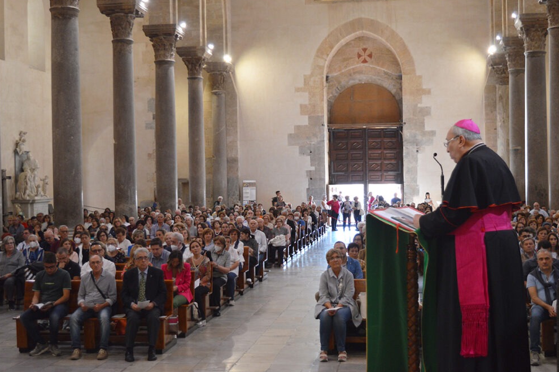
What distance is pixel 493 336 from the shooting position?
4.28 meters

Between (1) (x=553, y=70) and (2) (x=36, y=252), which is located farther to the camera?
(1) (x=553, y=70)

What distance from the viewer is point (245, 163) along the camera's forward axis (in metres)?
31.2

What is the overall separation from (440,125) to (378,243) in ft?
84.2

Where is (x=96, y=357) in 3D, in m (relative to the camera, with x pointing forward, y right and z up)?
(8.34, -2.11, -1.98)

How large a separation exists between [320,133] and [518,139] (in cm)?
920

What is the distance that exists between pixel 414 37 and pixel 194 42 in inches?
386

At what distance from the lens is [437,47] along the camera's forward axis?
97.6 feet

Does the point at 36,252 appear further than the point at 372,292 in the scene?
Yes

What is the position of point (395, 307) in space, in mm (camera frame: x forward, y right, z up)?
(5017, 810, -845)

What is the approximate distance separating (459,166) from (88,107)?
27066mm

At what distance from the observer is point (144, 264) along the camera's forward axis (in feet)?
28.3

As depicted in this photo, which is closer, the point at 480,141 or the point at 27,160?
the point at 480,141

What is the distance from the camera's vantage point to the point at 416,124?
1186 inches

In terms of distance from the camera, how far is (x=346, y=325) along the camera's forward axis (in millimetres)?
8390

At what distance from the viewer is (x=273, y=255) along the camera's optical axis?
17446 mm

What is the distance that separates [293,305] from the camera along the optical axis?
38.8ft

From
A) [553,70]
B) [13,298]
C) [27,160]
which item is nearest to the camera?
[13,298]

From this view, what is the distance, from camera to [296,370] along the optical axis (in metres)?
7.53

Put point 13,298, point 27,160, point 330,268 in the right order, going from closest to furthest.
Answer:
point 330,268, point 13,298, point 27,160

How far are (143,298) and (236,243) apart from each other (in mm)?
3980

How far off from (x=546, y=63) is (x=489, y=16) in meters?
2.97

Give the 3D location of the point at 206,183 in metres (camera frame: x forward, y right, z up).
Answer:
(30.79, -3.08, 0.11)
